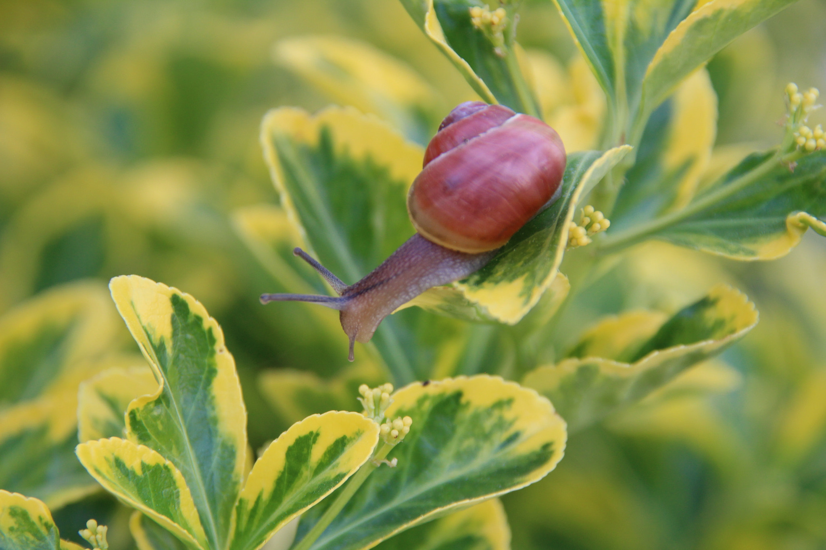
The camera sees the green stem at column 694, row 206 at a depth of 0.14 metres.
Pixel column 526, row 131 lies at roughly 0.14 metres from the camera.
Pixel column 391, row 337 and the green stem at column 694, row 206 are 0.05 metres apart.
